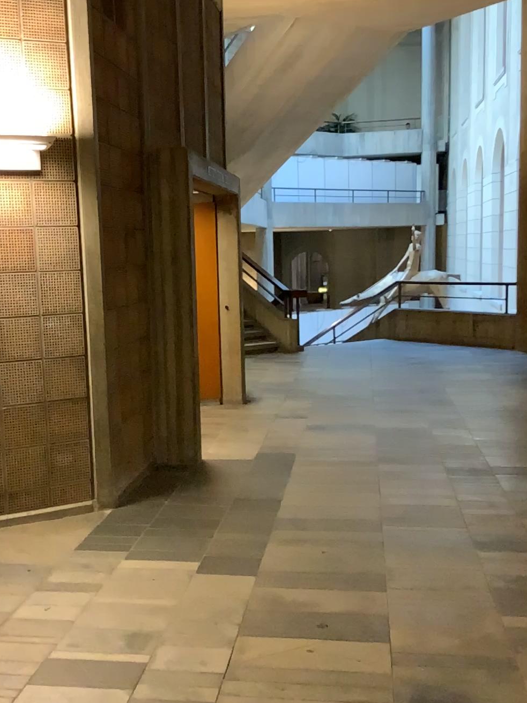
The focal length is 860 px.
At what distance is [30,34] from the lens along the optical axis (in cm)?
469

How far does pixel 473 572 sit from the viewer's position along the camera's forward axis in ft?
13.2

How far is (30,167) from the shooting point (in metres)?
4.73

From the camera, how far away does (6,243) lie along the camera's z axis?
472 centimetres

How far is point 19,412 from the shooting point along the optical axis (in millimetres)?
4834

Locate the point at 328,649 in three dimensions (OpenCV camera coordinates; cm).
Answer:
(25, 114, 329)

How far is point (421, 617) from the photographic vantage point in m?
3.56

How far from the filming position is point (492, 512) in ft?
15.8

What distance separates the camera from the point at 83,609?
145 inches

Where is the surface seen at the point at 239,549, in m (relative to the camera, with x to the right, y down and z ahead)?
(-0.12, 1.02, 4.40)

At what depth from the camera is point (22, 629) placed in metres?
3.50

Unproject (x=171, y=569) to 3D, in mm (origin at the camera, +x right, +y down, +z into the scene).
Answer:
(-447, 1059, 4141)
